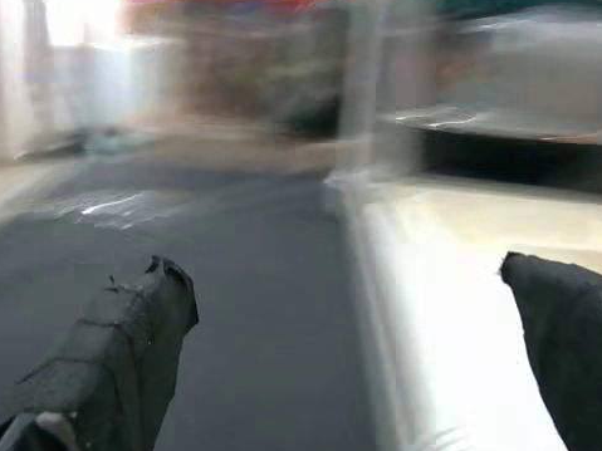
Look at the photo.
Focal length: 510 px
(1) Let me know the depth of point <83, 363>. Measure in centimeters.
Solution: 6.7cm
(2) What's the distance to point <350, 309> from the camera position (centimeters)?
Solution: 34.1cm
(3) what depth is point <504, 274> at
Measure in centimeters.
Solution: 10.5cm
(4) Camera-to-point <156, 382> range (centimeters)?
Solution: 8.4cm
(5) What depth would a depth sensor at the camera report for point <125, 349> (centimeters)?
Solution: 7.4cm
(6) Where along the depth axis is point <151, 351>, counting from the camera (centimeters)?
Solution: 8.2cm
